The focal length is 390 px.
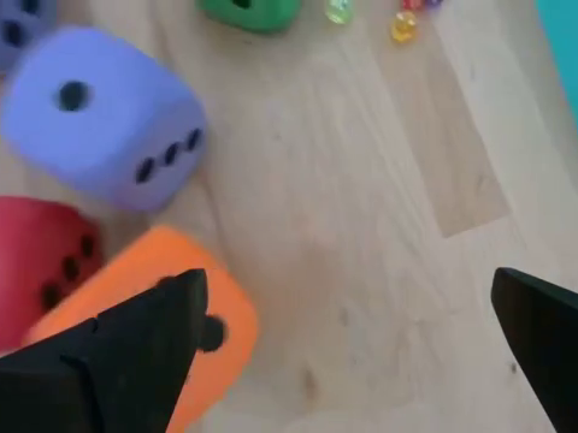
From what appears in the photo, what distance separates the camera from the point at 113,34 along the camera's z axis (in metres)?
0.294

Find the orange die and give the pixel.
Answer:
[234,310]

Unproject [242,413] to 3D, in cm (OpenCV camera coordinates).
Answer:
(-3.0, 12.8, 25.4)

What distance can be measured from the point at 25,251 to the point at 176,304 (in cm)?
15.6

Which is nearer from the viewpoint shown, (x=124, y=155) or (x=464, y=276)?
(x=124, y=155)

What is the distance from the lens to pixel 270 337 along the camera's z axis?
25.8cm

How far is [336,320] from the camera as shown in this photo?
25.6 centimetres

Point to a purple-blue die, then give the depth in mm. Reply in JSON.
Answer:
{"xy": [105, 114], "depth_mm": 200}

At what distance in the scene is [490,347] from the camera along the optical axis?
24.3 cm

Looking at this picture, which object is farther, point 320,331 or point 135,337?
point 320,331

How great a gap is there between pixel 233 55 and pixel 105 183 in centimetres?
13.6

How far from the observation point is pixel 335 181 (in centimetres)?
26.8

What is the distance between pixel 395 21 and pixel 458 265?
180mm

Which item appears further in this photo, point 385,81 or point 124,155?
point 385,81

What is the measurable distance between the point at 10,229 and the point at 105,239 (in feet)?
0.262

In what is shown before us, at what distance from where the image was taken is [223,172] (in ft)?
0.905

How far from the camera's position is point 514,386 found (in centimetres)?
23.9

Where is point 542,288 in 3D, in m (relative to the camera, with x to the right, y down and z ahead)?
(0.059, 0.017, 0.086)

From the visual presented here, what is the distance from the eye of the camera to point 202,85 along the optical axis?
285 mm
